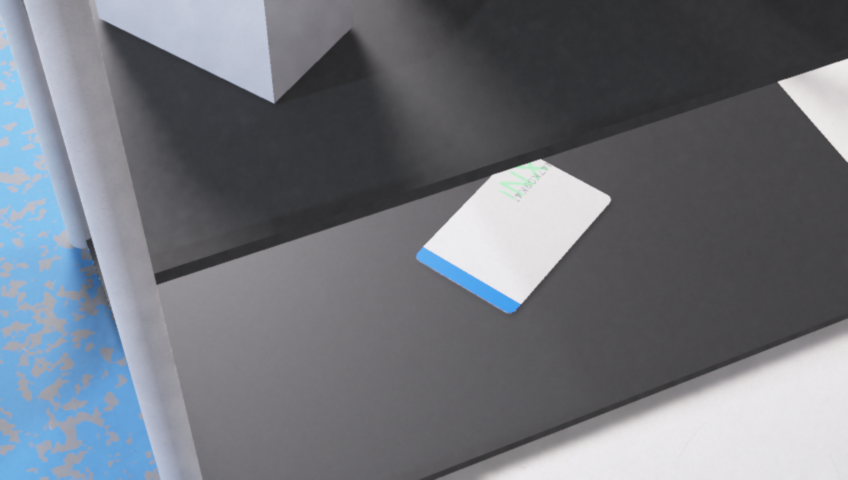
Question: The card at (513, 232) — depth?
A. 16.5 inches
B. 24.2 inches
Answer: B

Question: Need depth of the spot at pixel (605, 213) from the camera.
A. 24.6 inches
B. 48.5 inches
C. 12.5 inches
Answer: A

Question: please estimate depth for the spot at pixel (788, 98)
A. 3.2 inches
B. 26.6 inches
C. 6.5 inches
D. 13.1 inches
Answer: B

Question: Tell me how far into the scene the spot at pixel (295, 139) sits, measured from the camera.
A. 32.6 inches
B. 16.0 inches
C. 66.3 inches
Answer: B

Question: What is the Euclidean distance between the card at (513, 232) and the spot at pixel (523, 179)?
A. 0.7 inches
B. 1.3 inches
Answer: B

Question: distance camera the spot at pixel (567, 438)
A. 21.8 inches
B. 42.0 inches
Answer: A

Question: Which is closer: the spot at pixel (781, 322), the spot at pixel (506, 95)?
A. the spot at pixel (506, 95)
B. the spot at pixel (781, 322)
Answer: A

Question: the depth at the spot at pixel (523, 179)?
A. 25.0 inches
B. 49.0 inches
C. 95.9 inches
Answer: A

